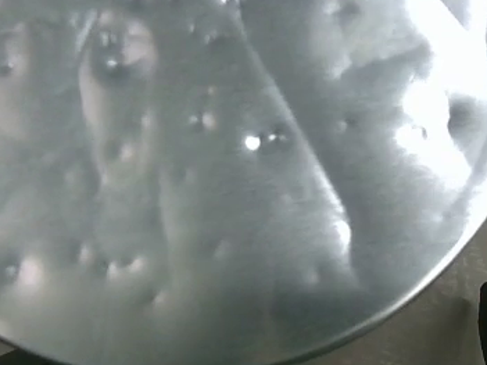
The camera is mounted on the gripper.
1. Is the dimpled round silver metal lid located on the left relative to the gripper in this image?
Yes.
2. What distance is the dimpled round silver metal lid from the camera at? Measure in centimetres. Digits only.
5.4
